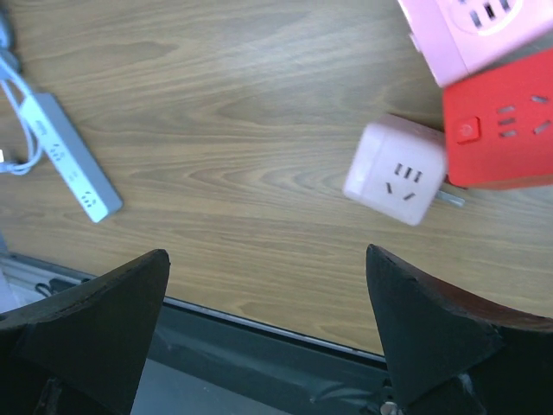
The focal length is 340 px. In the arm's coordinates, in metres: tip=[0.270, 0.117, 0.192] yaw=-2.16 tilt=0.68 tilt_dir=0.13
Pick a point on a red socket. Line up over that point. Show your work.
Red socket: at (501, 130)
Spot straight below the gripper: (343, 185)
Gap right in the picture ≈ 0.085 m
Gap up in the picture ≈ 0.045 m
Picture right, in the arm's axes = (cos(yaw), sin(yaw)) = (cos(-2.16), sin(-2.16)) = (-0.556, -0.831)
Picture up, in the arm's axes = (-sin(yaw), cos(yaw)) = (0.831, -0.556)
Move = gap right × picture right + gap up × picture up = 0.085 × (-0.556, -0.831) + 0.045 × (0.831, -0.556) = (-0.010, -0.096) m
Goal = tip + move = (0.270, 0.117) + (-0.010, -0.096) = (0.260, 0.021) m
Length of the move = √((-0.010)² + (-0.096)²) = 0.097 m
Lined up to begin with (within 0.02 m)? 0.097 ≥ 0.02, so no
